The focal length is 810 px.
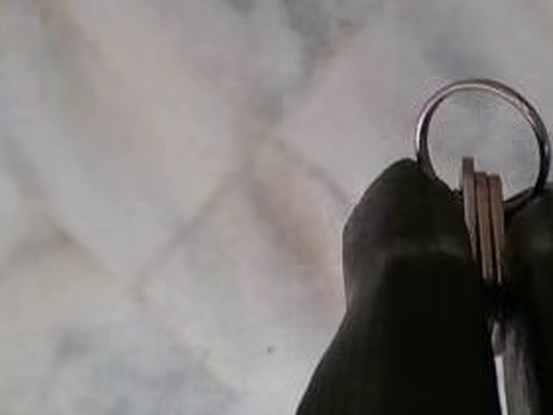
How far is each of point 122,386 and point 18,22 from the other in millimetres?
351

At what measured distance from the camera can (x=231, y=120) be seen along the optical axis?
0.711 metres

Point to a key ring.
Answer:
[483,136]

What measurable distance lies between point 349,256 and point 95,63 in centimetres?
69.0

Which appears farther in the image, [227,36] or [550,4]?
[227,36]

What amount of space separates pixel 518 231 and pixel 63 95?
2.365ft

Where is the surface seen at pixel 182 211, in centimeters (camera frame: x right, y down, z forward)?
(-8.2, 0.2, 74.1)

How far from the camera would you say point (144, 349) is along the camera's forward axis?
2.570ft

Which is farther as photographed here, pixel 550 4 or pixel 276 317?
pixel 276 317

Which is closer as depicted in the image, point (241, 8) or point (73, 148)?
point (241, 8)

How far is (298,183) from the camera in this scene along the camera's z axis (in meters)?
0.698

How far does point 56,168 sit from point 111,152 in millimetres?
60

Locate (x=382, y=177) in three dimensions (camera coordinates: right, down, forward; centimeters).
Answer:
(1.3, -0.4, 9.4)

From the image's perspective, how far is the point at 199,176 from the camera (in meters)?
0.730

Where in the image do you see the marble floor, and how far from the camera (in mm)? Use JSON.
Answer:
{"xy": [26, 193], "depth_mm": 797}

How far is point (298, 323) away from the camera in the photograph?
72.3 cm

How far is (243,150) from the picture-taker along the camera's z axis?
712 mm

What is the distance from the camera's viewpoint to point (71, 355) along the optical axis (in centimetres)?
81.6

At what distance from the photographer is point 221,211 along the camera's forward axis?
0.729m
